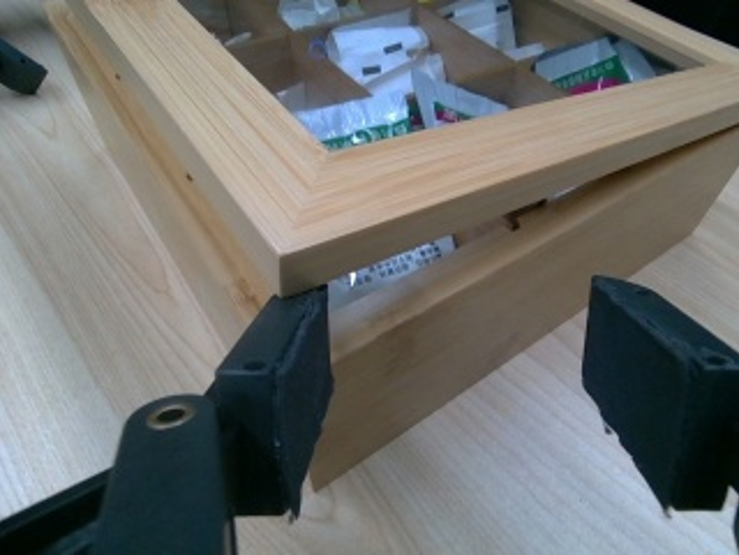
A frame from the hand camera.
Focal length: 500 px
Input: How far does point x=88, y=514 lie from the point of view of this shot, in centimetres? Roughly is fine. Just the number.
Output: 6
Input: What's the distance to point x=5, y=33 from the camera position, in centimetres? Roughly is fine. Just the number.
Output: 37
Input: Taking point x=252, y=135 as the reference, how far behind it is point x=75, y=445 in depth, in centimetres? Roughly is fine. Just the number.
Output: 7
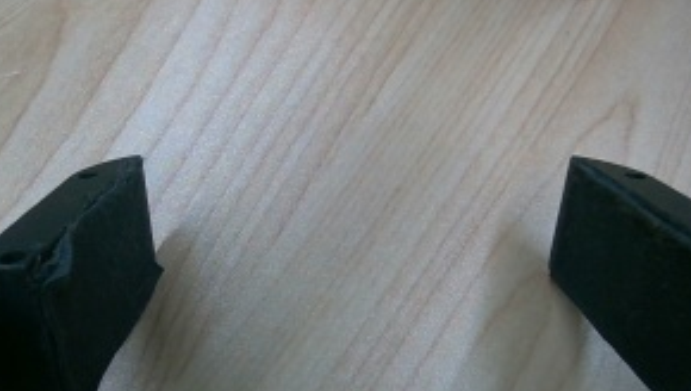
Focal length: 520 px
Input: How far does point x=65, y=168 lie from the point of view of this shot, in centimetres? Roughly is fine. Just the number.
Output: 11
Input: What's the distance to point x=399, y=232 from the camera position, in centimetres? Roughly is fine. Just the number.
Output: 11
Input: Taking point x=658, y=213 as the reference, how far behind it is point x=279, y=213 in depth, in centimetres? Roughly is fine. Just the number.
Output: 4
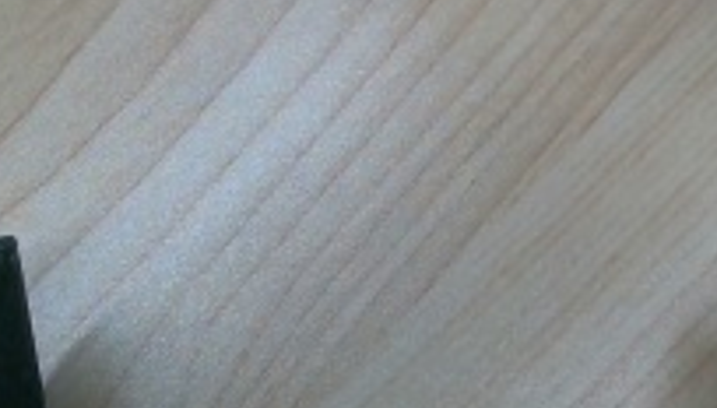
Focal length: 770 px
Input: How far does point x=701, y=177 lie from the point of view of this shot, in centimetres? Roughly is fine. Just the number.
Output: 11
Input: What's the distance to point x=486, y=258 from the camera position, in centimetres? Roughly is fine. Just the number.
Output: 10
